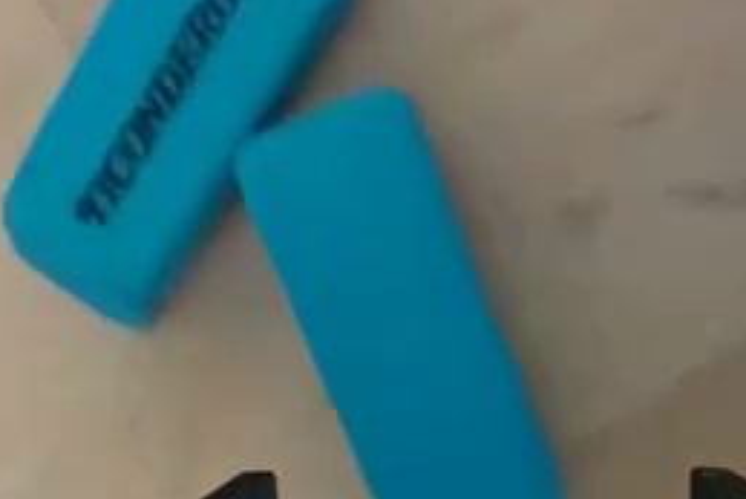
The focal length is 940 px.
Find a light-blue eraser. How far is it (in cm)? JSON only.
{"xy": [226, 7], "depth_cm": 10.0}
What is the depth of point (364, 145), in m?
0.097
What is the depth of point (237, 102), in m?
0.100
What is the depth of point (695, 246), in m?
0.109
